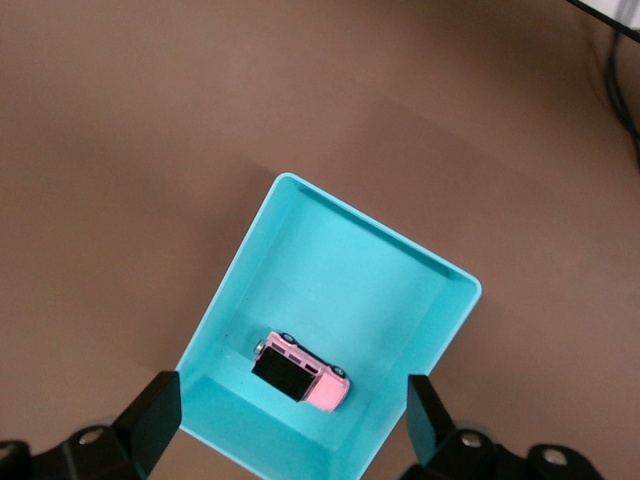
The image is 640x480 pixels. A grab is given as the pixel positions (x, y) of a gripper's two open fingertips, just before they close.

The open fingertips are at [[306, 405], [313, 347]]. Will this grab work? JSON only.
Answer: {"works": true}

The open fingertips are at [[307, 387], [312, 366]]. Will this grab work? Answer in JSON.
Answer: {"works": false, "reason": "too_narrow"}

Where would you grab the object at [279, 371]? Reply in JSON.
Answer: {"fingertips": [[284, 398], [318, 345]]}

